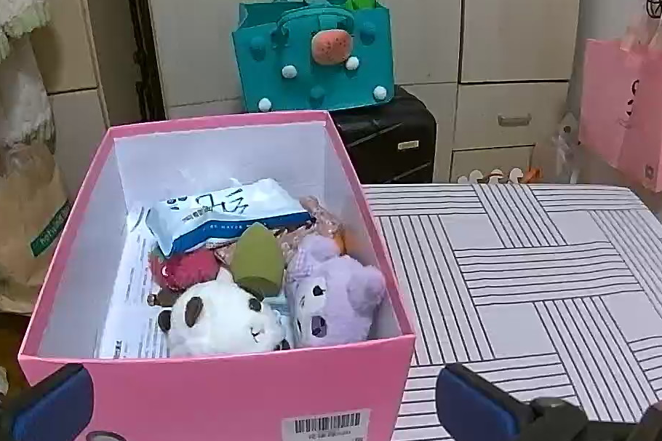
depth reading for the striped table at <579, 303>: 16.4 in.
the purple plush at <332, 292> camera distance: 13.2 in.
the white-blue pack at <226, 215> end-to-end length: 4.8 in.
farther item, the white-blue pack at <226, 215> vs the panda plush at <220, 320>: The white-blue pack.
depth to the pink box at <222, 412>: 11.1 in.
